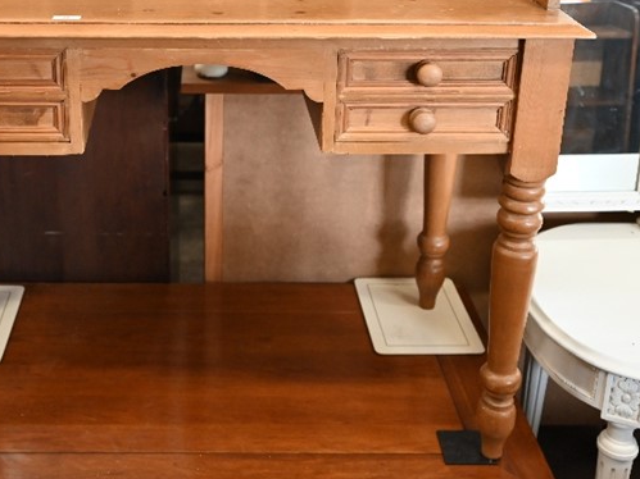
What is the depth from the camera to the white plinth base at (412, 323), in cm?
199.6
